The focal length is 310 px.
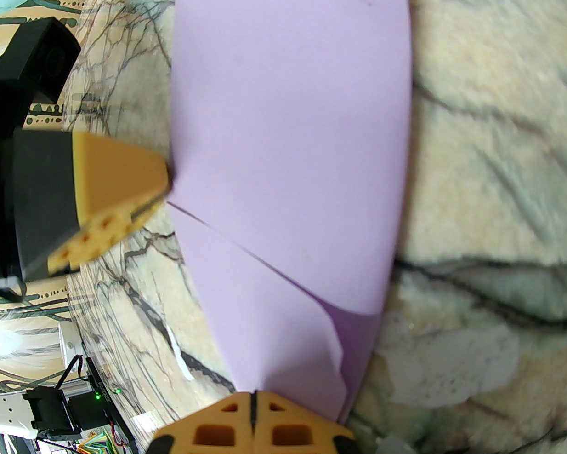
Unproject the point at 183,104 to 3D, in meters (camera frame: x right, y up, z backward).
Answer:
(-0.037, 0.047, -0.106)

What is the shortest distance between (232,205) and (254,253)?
1.6cm

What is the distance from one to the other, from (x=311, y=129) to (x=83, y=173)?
0.247 feet

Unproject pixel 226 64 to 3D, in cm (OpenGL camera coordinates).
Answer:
(-1.7, 5.0, -8.5)

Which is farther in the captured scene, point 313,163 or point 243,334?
point 243,334

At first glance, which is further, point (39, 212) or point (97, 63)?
point (97, 63)

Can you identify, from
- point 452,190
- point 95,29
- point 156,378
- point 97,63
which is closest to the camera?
point 452,190

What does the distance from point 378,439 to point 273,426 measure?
29mm

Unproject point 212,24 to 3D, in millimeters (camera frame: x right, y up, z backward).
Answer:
(-23, 71, -88)

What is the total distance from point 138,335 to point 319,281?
0.529 ft

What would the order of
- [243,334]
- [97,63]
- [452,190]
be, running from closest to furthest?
[452,190], [243,334], [97,63]

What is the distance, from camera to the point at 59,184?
0.08 meters

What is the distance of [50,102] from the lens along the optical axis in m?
0.13

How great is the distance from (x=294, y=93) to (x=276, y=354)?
70 mm

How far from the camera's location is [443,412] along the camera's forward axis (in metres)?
0.05

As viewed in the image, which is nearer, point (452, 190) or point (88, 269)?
point (452, 190)

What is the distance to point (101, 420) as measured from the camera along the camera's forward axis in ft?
1.08

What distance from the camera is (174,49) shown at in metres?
0.11

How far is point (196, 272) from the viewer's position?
11.2cm

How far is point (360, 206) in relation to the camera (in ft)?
0.20

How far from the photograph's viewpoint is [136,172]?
0.332 feet

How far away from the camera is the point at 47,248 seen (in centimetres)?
8.2

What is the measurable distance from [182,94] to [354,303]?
0.314 ft
